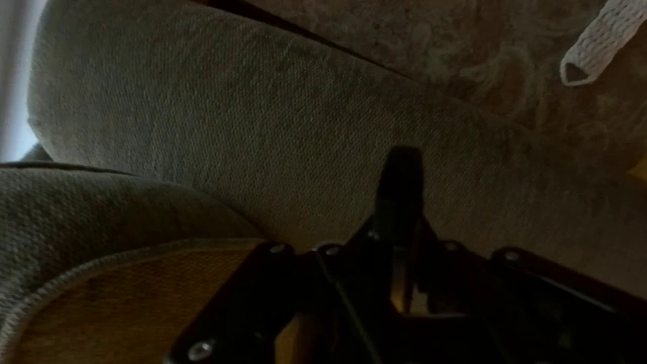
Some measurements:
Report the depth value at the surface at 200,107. about 28.7 cm
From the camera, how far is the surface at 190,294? about 23.4 cm
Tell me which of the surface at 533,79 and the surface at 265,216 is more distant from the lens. the surface at 533,79
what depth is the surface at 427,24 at about 40.1 cm
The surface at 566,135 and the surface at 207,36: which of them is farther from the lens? the surface at 566,135
